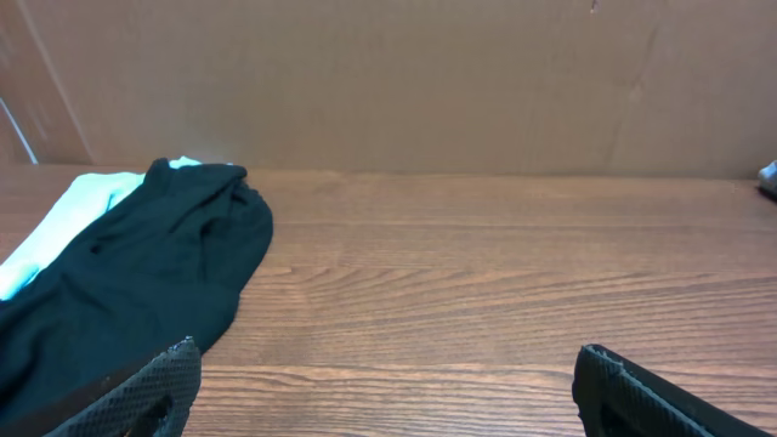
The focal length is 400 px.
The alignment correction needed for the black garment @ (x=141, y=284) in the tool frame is 21 cm left and 12 cm down.
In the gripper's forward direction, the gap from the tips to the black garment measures 20 cm.
